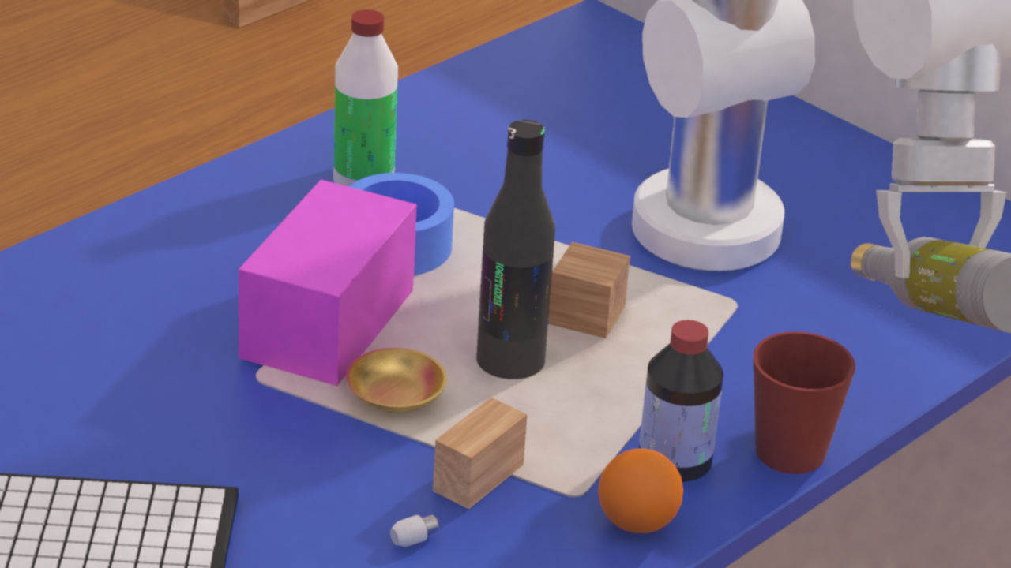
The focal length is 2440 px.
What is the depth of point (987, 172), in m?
1.956
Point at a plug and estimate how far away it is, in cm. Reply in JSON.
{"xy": [413, 529], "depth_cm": 188.8}
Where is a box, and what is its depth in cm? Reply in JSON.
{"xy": [326, 282], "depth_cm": 203.0}
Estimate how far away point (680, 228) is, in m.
2.243
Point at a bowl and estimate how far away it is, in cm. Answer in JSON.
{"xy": [396, 379], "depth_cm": 207.1}
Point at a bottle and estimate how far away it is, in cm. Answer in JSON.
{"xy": [683, 401], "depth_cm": 193.9}
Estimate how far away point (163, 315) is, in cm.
214.1
